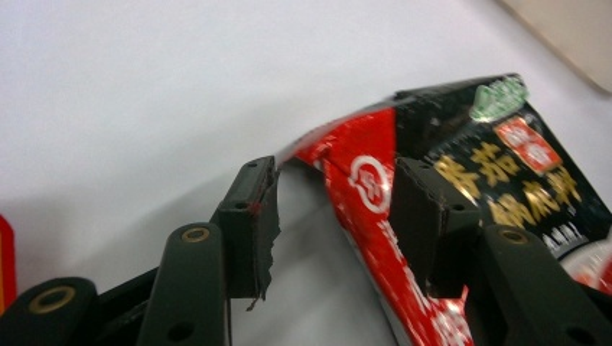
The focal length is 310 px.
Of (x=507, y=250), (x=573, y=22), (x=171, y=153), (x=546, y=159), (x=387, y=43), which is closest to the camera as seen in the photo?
(x=507, y=250)

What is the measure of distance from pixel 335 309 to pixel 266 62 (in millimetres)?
131

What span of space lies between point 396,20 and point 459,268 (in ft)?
0.645

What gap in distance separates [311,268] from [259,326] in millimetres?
30

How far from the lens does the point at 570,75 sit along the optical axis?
0.247 metres

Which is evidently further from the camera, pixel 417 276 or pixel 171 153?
pixel 171 153

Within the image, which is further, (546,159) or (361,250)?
(546,159)

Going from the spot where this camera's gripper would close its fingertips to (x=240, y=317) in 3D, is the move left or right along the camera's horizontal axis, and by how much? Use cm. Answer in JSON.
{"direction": "left", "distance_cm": 3.5}

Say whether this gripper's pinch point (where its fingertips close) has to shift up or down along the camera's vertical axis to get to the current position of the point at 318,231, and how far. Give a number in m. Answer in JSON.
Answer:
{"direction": "down", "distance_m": 0.019}

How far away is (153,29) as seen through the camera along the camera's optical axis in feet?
0.540

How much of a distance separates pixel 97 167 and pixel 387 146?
0.123 metres

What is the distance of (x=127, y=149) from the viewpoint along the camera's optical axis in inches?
5.31

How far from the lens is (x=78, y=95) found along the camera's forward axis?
13.9 centimetres

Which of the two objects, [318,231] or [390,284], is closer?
[390,284]

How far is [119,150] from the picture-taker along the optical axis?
0.134m

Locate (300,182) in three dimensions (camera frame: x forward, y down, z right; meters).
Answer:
(0.149, 0.004, -0.003)

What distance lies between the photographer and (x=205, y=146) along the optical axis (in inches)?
5.69

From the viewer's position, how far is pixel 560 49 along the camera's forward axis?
0.248 m

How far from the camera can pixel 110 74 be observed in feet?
0.484

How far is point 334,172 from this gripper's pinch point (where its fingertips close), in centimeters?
1.4

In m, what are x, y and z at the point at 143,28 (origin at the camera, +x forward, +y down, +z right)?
(0.163, -0.076, -0.085)

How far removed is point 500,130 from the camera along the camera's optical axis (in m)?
0.164

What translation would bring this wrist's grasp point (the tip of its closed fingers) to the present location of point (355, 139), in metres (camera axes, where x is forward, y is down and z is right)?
(0.018, -0.022, 0.011)

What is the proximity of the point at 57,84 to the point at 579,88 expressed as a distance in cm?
34.1

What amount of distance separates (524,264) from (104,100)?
0.165 meters

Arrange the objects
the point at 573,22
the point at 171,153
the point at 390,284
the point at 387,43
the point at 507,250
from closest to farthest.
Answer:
the point at 507,250
the point at 390,284
the point at 171,153
the point at 387,43
the point at 573,22

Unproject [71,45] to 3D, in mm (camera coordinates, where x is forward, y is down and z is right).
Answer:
(149, -61, -112)
